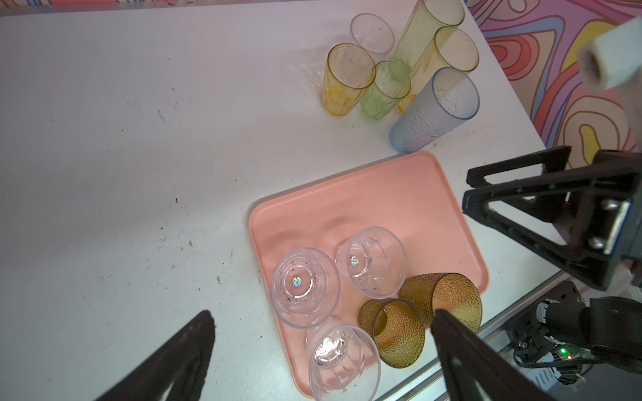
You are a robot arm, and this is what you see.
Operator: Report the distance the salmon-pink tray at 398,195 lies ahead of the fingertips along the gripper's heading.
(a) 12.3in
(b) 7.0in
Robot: (a) 12.3in
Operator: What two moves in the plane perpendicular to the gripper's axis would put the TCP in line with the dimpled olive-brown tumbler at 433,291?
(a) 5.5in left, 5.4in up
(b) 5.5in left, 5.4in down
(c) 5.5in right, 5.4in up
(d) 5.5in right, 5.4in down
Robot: (d) 5.5in right, 5.4in down
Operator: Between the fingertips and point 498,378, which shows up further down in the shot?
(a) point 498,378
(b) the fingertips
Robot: (a) point 498,378
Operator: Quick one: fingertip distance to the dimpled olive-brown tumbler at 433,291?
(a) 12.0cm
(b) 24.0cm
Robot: (b) 24.0cm
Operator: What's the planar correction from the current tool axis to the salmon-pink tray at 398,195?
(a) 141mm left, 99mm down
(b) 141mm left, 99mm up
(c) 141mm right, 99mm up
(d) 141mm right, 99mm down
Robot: (d) 141mm right, 99mm down
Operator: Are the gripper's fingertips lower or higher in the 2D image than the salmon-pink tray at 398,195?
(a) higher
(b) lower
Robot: (b) lower
